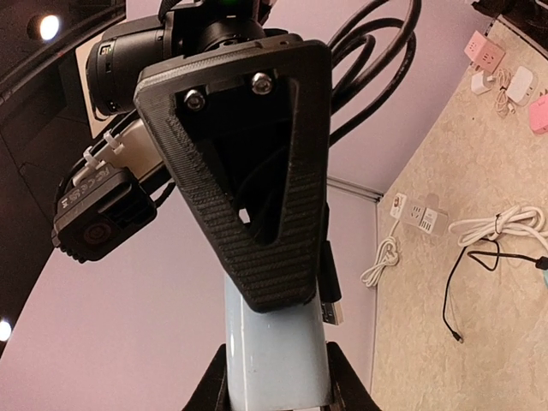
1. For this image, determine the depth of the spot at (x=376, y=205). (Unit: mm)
Approx. 1063 millimeters
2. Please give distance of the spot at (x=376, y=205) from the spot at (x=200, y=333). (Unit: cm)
Approx. 73.9 centimeters
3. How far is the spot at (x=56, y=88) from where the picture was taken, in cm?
Approx. 228.2 centimeters
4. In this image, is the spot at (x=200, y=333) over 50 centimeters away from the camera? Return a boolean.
True
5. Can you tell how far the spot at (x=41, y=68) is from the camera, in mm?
Approx. 1838 millimeters
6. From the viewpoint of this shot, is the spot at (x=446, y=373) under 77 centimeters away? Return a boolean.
True
